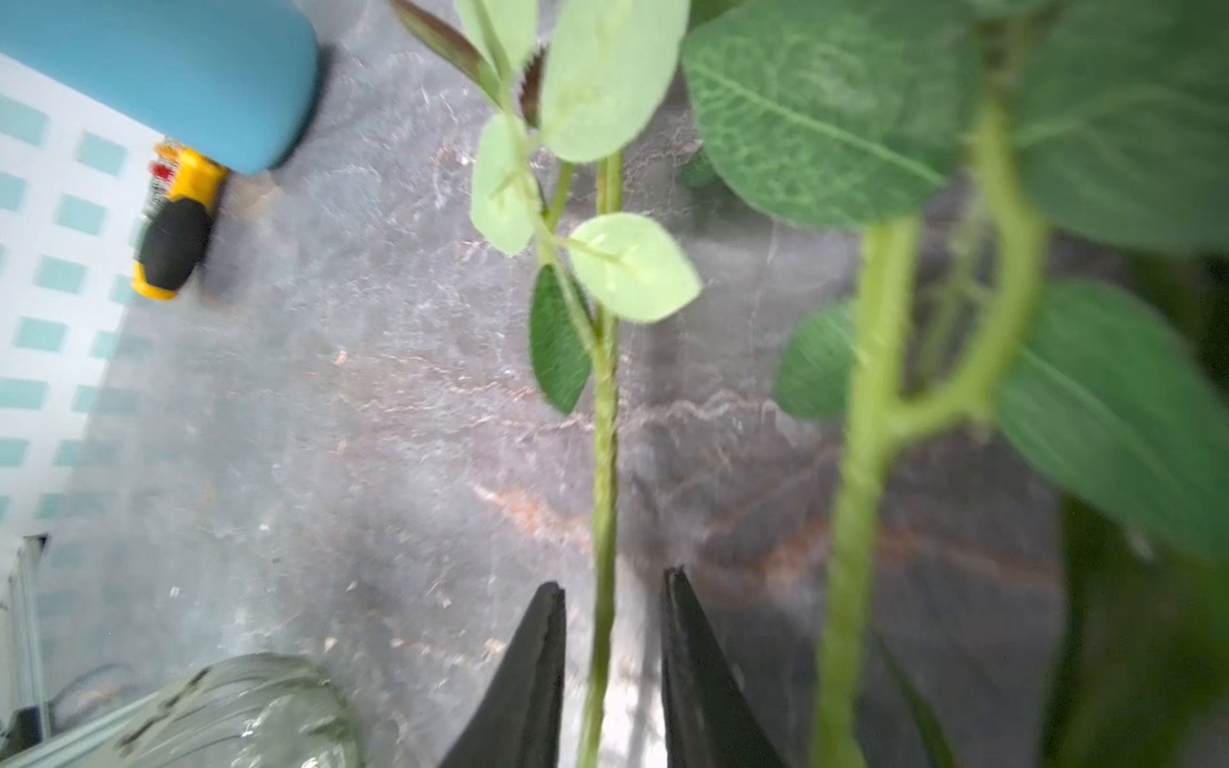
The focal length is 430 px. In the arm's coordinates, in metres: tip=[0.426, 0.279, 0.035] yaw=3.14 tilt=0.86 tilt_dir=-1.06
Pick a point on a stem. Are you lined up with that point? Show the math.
Stem: at (890, 241)
Where the gripper would land, going straight down: (642, 600)
Offset right in the image ~ 0.059 m
Offset up in the image ~ 0.056 m
Image right, in the arm's axes = (cos(yaw), sin(yaw)) = (cos(3.14), sin(3.14)) = (-1.000, 0.002)
Image up, in the arm's axes = (-sin(yaw), cos(yaw)) = (-0.002, -1.000)
Move = offset right * image right + offset up * image up = 0.059 * (-1.000, 0.002) + 0.056 * (-0.002, -1.000) = (-0.059, -0.056) m
Target = tip + move = (0.426, 0.279) + (-0.059, -0.056) = (0.367, 0.223) m
Distance to move = sqrt((-0.059)**2 + (-0.056)**2) = 0.081 m
Lined up (within 0.02 m)? 0.081 >= 0.02, so no
